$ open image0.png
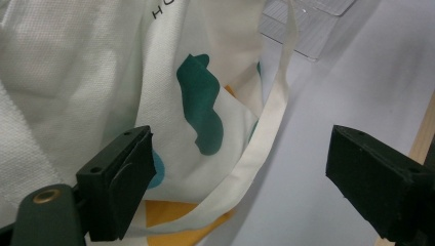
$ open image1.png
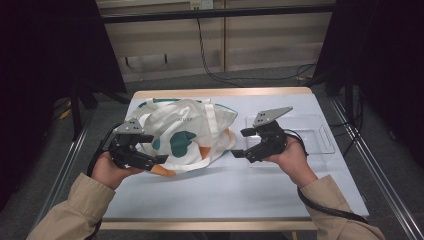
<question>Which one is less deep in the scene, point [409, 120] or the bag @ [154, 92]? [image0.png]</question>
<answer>Comparing point [409, 120] and the bag @ [154, 92], the smaller distance from the camera belongs to the bag @ [154, 92].</answer>
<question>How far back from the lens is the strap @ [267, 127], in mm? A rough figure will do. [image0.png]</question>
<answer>As far as I can tell, the strap @ [267, 127] is 216 millimeters from the camera.</answer>
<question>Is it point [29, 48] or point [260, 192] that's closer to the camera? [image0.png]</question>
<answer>Of point [29, 48] and point [260, 192], the lower depth value goes to point [29, 48].</answer>
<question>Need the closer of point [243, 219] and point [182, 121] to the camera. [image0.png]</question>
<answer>In the comparison between point [243, 219] and point [182, 121], the closer to the camera is point [182, 121].</answer>
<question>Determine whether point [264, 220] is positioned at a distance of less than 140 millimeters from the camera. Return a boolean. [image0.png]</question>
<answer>False</answer>
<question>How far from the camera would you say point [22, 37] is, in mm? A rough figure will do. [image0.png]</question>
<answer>The camera sees point [22, 37] at a depth of 97 millimeters.</answer>
